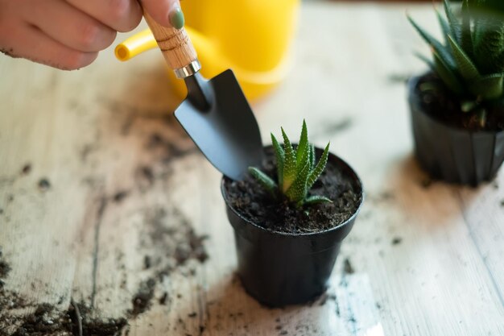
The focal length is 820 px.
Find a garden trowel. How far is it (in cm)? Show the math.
Position in the image: (211, 106)
Opposite edges: (146, 13), (246, 171)
Apparent size = √((246 − 146)² + (171 − 13)²) = 187 px
Real size ≈ 10.3 cm
Distance = focal length × real size / apparent size = 820 × 10.3 / 187 = 45.2 cm
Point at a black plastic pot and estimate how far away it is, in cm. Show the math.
Position in the image: (288, 255)
Opposite edges: (243, 284), (362, 200)
Apparent size = √((362 − 243)² + (284 − 200)²) = 146 px
Real size ≈ 7.7 cm
Distance = focal length × real size / apparent size = 820 × 7.7 / 146 = 43.2 cm
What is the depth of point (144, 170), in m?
0.531
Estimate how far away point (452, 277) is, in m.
0.465
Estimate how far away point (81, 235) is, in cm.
48.7
